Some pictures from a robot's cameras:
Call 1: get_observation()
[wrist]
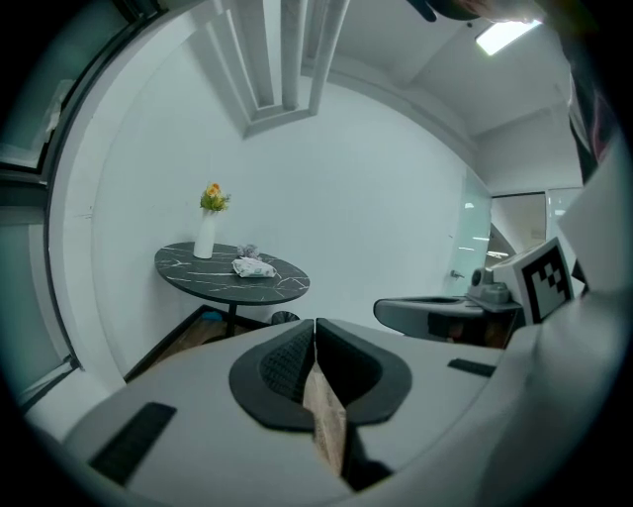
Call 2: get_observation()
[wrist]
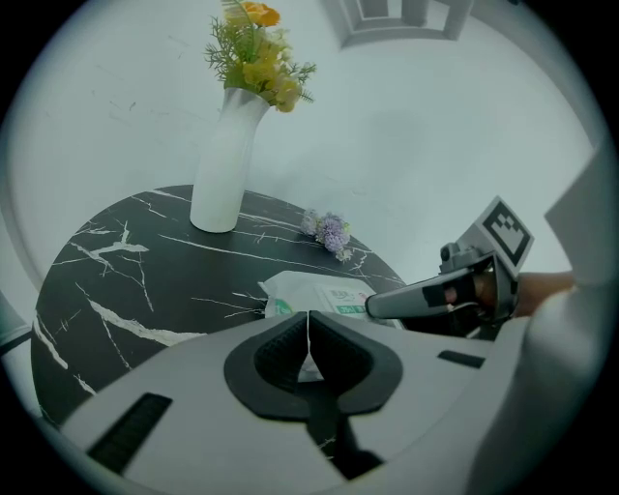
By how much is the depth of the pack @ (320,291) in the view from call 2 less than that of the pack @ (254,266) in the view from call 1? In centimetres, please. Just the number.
45.8
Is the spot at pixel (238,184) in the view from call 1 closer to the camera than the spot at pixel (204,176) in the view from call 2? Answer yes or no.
No.
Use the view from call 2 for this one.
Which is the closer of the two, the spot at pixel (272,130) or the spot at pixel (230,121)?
spot at pixel (230,121)
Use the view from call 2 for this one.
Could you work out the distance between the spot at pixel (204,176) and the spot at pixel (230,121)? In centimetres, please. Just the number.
9.5
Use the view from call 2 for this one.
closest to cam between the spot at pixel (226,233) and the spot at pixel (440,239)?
spot at pixel (226,233)
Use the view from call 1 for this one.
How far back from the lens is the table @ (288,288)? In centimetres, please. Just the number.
62.1
